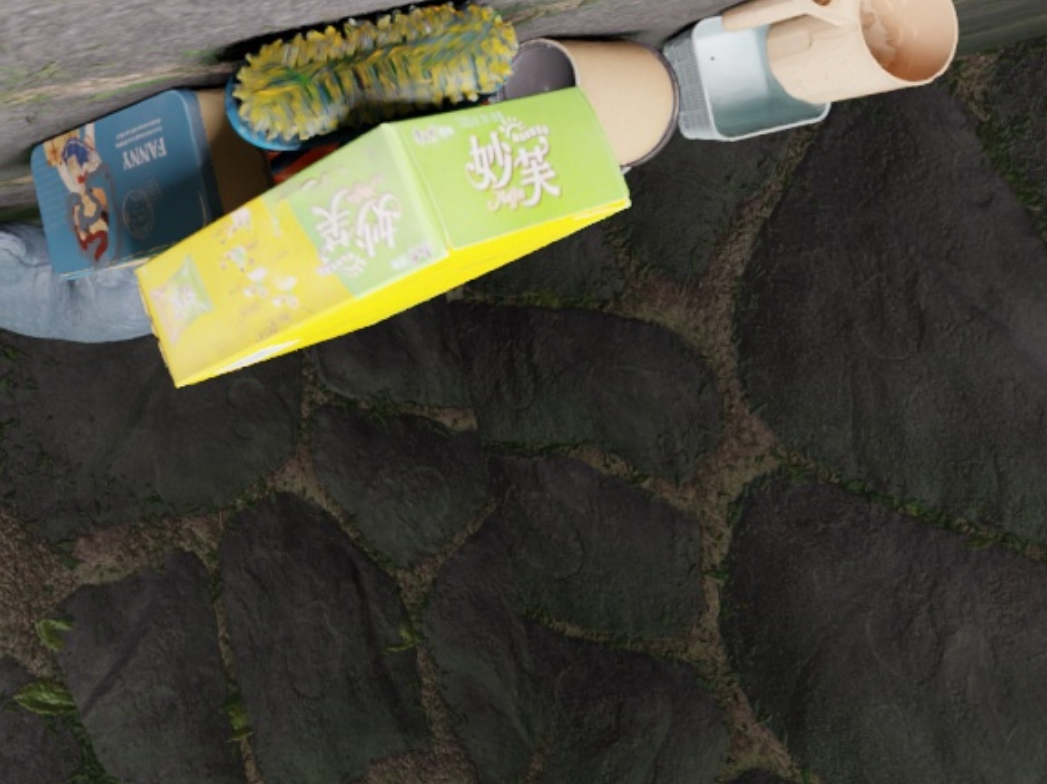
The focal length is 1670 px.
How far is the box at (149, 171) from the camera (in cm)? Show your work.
Opposite edges: (47, 242), (264, 154)
Actual span across the line of sight ≈ 13.5 cm
Span in pixels = √((264 − 47)² + (242 − 154)²) = 234 px
Distance from the camera = focal length × actual span ÷ span in pixels = 1670 × 13.5 ÷ 234 = 96.3 cm
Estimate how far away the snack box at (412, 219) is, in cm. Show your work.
Opposite edges: (153, 329), (600, 125)
Actual span across the line of sight ≈ 25.2 cm
Span in pixels = √((600 − 153)² + (329 − 125)²) = 491 px
Distance from the camera = focal length × actual span ÷ span in pixels = 1670 × 25.2 ÷ 491 = 85.7 cm
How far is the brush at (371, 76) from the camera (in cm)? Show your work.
Opposite edges: (226, 111), (516, 35)
Actual span across the line of sight ≈ 14.6 cm
Span in pixels = √((516 − 226)² + (111 − 35)²) = 300 px
Distance from the camera = focal length × actual span ÷ span in pixels = 1670 × 14.6 ÷ 300 = 81.3 cm
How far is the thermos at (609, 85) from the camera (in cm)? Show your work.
Opposite edges: (519, 46), (674, 133)
Actual span across the line of sight ≈ 12.0 cm
Span in pixels = √((674 − 519)² + (133 − 46)²) = 178 px
Distance from the camera = focal length × actual span ÷ span in pixels = 1670 × 12.0 ÷ 178 = 112.6 cm
